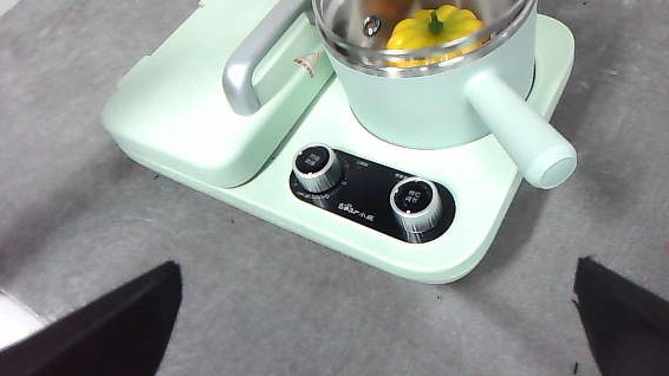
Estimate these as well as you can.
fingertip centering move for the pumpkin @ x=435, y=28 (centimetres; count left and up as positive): [-4.3, 1.3]
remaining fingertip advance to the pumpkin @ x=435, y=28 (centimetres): 29.2
